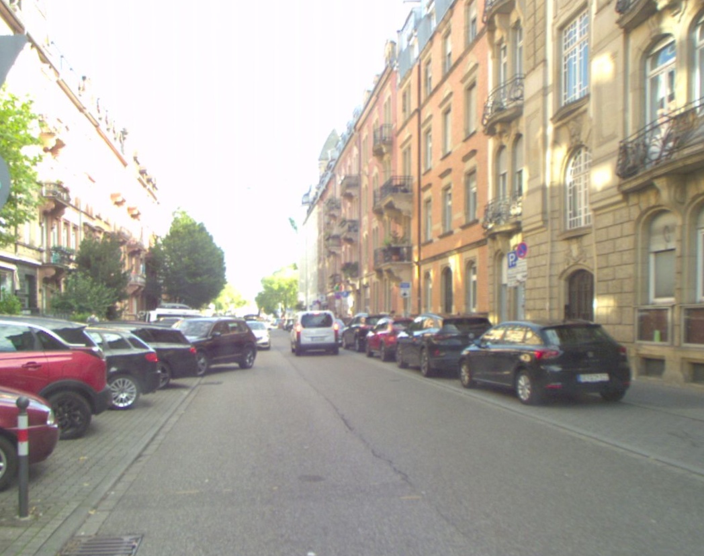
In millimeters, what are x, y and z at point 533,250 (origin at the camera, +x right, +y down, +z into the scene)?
(5164, -720, 18885)

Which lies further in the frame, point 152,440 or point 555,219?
point 555,219

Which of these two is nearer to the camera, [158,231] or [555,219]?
[555,219]

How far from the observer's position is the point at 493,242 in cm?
2187

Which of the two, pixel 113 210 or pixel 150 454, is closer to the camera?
pixel 150 454

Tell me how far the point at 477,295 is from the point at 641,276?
9.46m

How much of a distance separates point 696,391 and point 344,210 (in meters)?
45.6

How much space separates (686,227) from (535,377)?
4.89m

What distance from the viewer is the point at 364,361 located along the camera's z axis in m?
21.7

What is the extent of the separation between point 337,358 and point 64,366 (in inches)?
659

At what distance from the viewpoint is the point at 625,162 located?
45.9ft

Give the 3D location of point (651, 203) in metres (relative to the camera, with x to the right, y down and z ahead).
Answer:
(6.03, -1.45, 13.58)

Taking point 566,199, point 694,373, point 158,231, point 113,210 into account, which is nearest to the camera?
point 694,373

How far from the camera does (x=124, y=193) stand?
5007cm

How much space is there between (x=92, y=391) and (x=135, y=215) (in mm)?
55147

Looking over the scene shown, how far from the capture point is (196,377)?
538 inches

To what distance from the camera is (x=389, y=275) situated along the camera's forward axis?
33.7 m

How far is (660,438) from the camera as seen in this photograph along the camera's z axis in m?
8.41

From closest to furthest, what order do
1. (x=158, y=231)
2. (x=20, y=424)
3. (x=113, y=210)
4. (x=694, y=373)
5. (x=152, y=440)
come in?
1. (x=20, y=424)
2. (x=152, y=440)
3. (x=694, y=373)
4. (x=113, y=210)
5. (x=158, y=231)

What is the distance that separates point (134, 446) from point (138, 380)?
2.41 metres

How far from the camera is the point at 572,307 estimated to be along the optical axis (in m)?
17.4

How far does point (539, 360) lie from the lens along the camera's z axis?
10.3 meters

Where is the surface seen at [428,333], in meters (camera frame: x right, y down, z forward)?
(1.79, 1.42, 15.56)
